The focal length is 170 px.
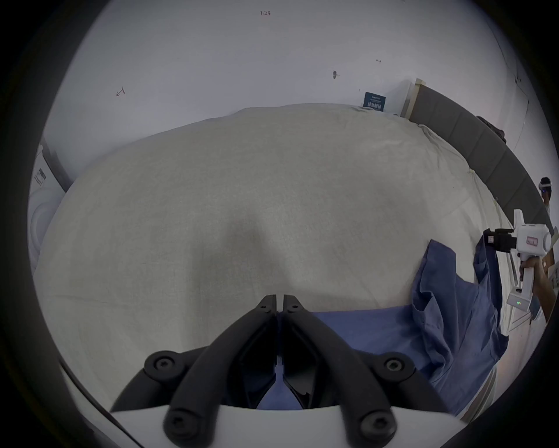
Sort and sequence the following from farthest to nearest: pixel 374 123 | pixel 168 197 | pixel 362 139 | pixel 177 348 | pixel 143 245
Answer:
pixel 374 123
pixel 362 139
pixel 168 197
pixel 143 245
pixel 177 348

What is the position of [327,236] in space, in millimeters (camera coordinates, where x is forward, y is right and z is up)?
(221, 66, -16)

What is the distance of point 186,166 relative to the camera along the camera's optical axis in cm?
31.9

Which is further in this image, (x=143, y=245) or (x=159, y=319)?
(x=143, y=245)

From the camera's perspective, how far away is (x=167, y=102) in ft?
1.510

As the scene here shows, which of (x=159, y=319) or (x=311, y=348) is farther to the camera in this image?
(x=159, y=319)

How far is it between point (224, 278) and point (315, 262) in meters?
0.112

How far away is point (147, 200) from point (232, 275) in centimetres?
24.3

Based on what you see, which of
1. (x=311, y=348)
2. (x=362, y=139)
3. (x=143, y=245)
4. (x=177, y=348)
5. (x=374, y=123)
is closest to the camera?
(x=311, y=348)

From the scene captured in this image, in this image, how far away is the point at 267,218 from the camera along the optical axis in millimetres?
235

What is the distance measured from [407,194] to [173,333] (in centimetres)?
46.5

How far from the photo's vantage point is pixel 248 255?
0.201m

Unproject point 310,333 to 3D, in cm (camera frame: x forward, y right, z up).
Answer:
(6.5, 1.4, -5.0)

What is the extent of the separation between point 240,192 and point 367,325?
26.4 centimetres

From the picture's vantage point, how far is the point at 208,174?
298 millimetres

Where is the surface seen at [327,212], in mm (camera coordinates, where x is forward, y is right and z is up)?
(246, 72, 19)

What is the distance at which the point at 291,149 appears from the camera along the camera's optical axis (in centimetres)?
35.1

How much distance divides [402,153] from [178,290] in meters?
0.628

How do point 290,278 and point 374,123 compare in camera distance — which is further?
point 374,123

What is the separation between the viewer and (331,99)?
25.92 inches

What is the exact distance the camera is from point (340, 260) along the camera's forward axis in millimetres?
201

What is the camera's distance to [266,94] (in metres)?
0.578

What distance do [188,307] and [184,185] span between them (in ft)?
0.730
